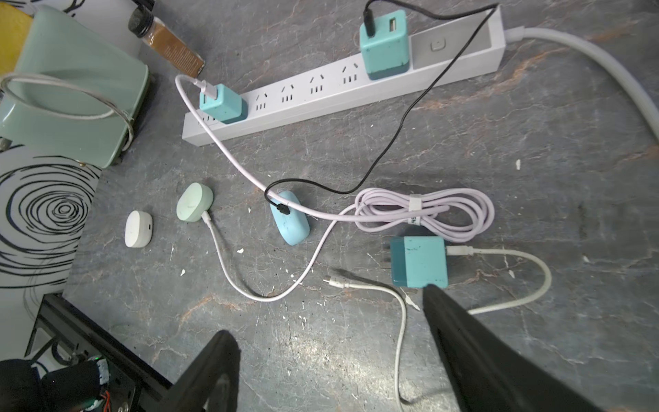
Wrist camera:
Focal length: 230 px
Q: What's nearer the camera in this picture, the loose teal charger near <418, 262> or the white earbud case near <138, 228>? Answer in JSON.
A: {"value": "loose teal charger"}
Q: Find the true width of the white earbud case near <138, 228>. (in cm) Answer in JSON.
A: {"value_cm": 4.9}
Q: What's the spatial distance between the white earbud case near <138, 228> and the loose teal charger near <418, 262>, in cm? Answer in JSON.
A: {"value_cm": 44.4}
